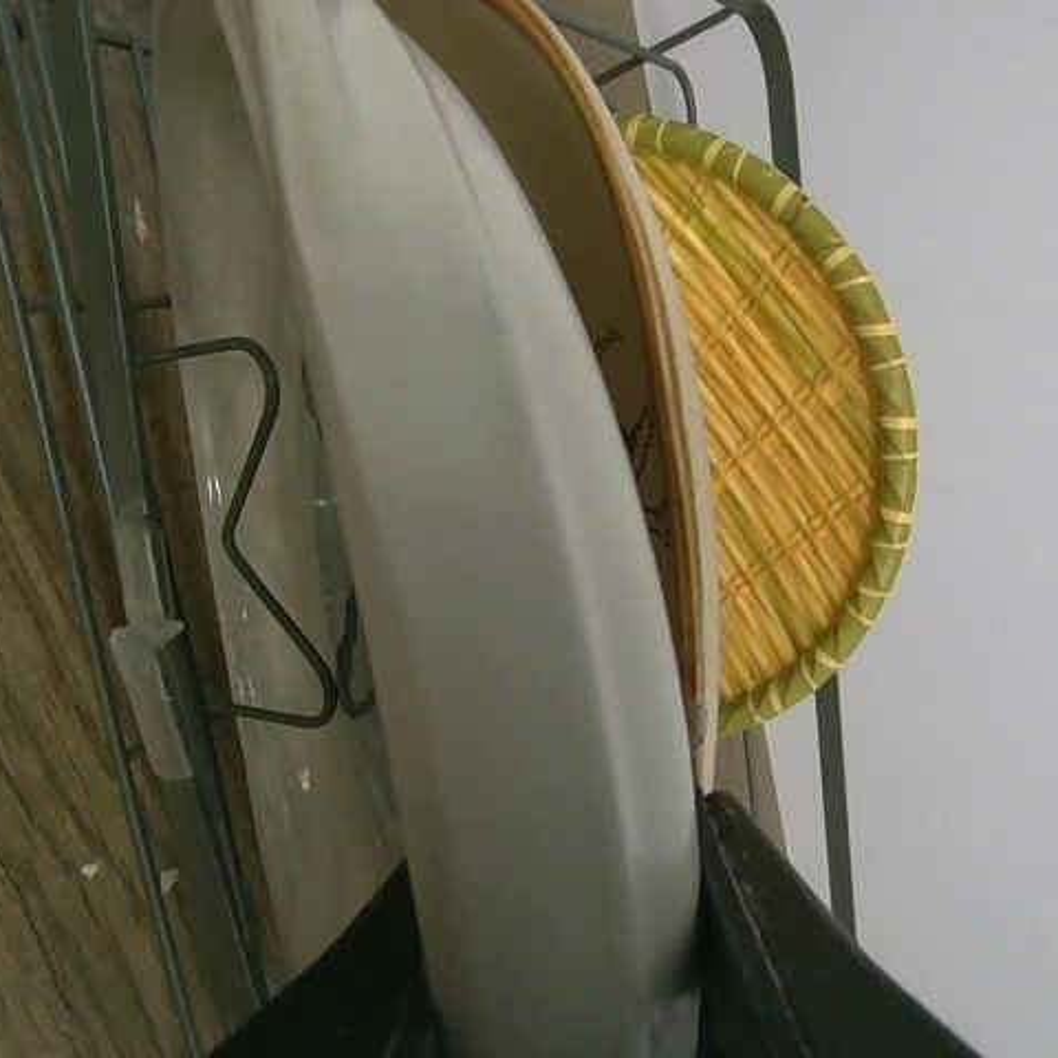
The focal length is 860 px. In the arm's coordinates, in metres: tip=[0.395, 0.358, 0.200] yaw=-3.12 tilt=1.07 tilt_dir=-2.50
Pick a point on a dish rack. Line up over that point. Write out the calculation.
Dish rack: at (71, 137)
Where the gripper would land: (218, 768)
Offset right in the image ≈ -0.029 m
Offset up in the image ≈ 0.091 m
Image right, in the arm's axes = (cos(yaw), sin(yaw)) = (cos(-3.12), sin(-3.12)) = (-1.000, -0.022)
Image up, in the arm's axes = (-sin(yaw), cos(yaw)) = (0.022, -1.000)
Move = offset right × image right + offset up × image up = -0.029 × (-1.000, -0.022) + 0.091 × (0.022, -1.000) = (0.031, -0.090) m
Goal = tip + move = (0.395, 0.358) + (0.031, -0.090) = (0.426, 0.268) m
Distance to move = √(0.031² + (-0.090)²) = 0.095 m
Lined up before the move (within 0.02 m)? 0.095 ≥ 0.02, so no
